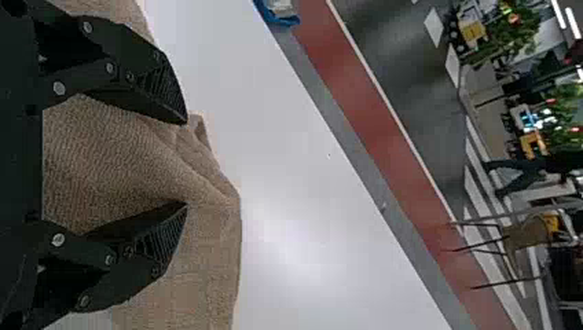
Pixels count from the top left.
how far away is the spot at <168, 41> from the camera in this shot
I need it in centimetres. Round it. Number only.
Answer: 30
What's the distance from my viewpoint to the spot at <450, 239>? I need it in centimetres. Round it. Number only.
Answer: 303
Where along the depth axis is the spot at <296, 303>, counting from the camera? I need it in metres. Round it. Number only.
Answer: 0.31
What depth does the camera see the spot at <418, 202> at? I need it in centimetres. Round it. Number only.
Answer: 273
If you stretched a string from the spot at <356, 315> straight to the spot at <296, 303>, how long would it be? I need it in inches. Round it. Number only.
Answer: 4
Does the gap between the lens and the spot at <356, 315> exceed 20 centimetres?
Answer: yes
